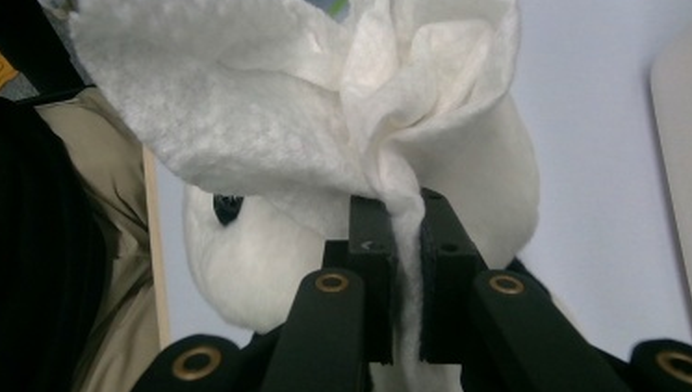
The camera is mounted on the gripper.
### Taking depth into account, what's the distance between pixel (164,175) and the crumpled white wipe seen at (397,84) (cm)? Leave out the unit.
22.1

### what depth is pixel (10,339) at
I need it in cm. Leave out the unit.
29.5

### depth from camera for the crumpled white wipe seen at (397,84)
I need it in cm. Leave out the unit.
9.3

### Range to pixel (462,353) (cm)? Leave out the unit.
7.8

### How far off is pixel (164,175) from whoever took this picture (cm)? Leave out the unit.
26.9

### Please tell me the depth of pixel (451,132) as seen from the camera. I need it in cm. Leave out the unit.
9.4

### I'd like the distance from the camera to pixel (158,21). I need it in cm. Leave out the unit.
8.4

### Depth to pixel (574,127), please. I need it in cm. Leave out the unit.
28.5

